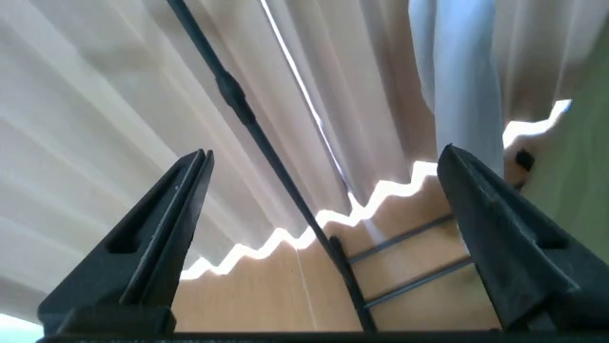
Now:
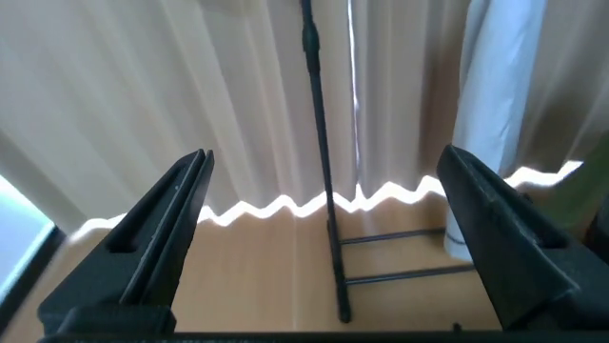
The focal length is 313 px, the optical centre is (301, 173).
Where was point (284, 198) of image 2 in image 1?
[280, 231]
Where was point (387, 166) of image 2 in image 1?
[373, 166]
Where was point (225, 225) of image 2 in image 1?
[226, 273]
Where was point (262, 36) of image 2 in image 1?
[192, 86]
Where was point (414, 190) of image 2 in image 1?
[409, 181]
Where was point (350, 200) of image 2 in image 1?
[348, 214]
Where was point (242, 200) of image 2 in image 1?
[237, 243]
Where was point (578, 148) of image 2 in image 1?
[562, 89]
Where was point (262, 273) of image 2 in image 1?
[279, 318]
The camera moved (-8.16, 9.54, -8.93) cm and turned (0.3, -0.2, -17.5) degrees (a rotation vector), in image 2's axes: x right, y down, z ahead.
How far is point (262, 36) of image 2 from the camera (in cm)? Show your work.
In image 1: (192, 86)
Lens distortion: small
Without the rotation = (192, 86) rotated by (-0.3, 0.2, 17.5) degrees = (224, 59)
Shift in x = 224 - 262 = -38 px
Pixels from centre = 224 - 301 = -77 px
Depth = (focal length * move right - pixels from centre * move ahead) / shift = (313 * (-8.16) - (-77) * (-8.93)) / (-38) = (-2554.08 - 687.61) / (-38) = -3241.69 / (-38) = 85.3 cm
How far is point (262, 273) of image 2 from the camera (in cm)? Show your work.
In image 1: (279, 318)
Lens distortion: small
Without the rotation = (279, 318) rotated by (-0.3, 0.2, 17.5) degrees = (237, 307)
Shift in y = 307 - 273 = 34 px
Pixels from centre = 307 - 173 = 134 px
Depth = (focal length * move down - pixels from centre * move ahead) / shift = (313 * 9.54 - 134 * (-8.93)) / 34 = (2986.02 - (-1196.62)) / 34 = 4182.64 / 34 = 123.0 cm
